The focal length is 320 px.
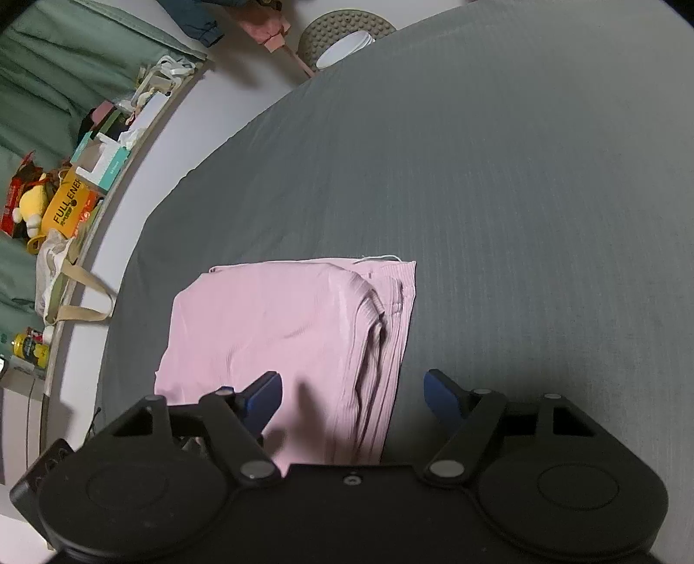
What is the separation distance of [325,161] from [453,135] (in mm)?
130

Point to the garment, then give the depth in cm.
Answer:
(282, 329), 18.5 cm

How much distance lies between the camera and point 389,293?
178mm

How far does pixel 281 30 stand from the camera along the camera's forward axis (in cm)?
89.3

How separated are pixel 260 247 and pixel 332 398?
199mm

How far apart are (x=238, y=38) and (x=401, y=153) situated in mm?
1451

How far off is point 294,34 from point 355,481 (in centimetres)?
171.1

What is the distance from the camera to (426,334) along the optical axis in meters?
0.16

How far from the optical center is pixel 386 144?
237 mm

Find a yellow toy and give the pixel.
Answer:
[31, 208]

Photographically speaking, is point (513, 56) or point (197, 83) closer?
point (513, 56)

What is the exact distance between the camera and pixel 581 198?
130mm

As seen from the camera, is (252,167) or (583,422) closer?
(583,422)

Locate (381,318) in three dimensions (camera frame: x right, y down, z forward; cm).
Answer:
(1.5, 0.8, 17.3)

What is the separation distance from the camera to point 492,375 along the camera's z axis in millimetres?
135

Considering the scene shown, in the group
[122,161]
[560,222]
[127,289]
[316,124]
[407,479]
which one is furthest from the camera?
[122,161]

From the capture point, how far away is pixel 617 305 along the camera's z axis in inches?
4.23

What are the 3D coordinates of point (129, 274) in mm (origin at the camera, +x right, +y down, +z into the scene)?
(-565, -71, 671)

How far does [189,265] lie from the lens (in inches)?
16.26
